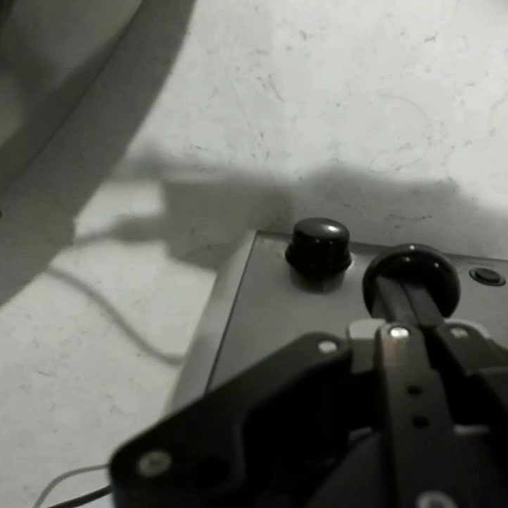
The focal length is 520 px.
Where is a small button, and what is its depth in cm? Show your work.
Position in the image: (485, 276)
Endpoints: (470, 271), (504, 282)
Size in pixels = sqrt((504 - 470)^2 + (282 - 271)^2) = 36 px
True size ≈ 1.6 cm
Distance from the camera = focal length * true size / size in pixels = 520 * 1.6 / 36 = 23.1 cm
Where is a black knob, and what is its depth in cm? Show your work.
Position in the image: (318, 256)
Endpoints: (288, 247), (348, 247)
Size in pixels = 348 - 288 = 60 px
True size ≈ 2.6 cm
Distance from the camera = focal length * true size / size in pixels = 520 * 2.6 / 60 = 22.5 cm
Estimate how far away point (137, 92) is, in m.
0.251
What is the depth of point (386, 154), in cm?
25.9
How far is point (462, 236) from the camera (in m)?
0.278
